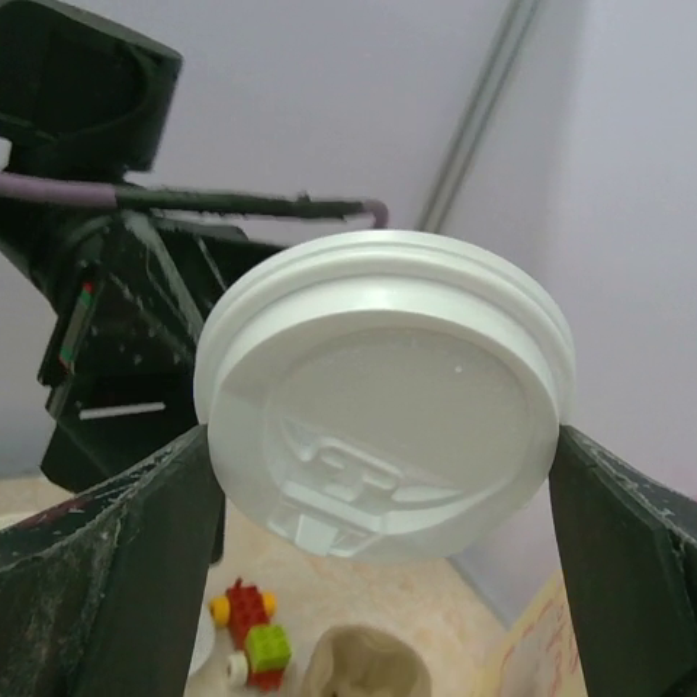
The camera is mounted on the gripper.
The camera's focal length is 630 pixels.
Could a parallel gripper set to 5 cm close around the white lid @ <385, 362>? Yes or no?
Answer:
No.
